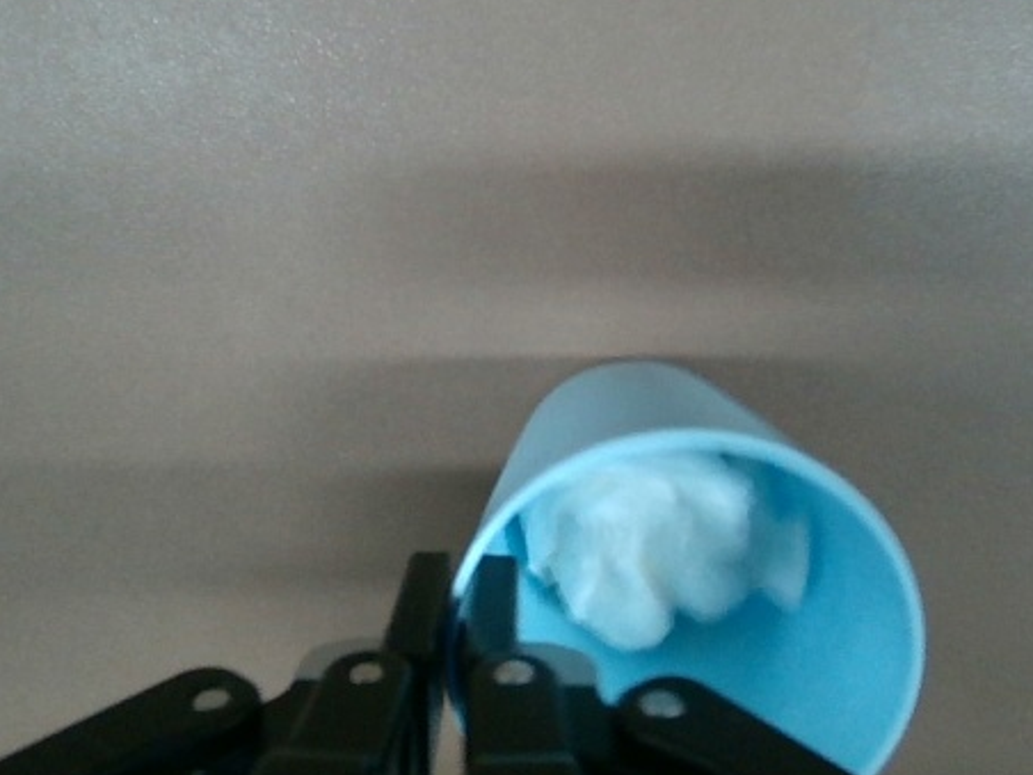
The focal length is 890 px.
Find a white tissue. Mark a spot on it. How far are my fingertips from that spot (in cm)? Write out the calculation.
Where the fingertips would meet: pixel (461, 639), depth ≈ 16.4 cm
White tissue: pixel (659, 536), depth ≈ 19.2 cm
Forward = object depth - fingertip depth = 19.2 - 16.4 = 2.8 cm
Right of the fingertips ≈ 4.1 cm
Down from the fingertips ≈ -1.2 cm
Total distance = √(forward² + right² + down²) = √(2.8² + 4.1² + (-1.2)²) = 5.1 cm
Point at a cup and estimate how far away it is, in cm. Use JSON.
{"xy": [826, 670], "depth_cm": 16.4}
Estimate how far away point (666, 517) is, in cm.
19.2
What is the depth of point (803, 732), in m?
0.16
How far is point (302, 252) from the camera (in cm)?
21.2
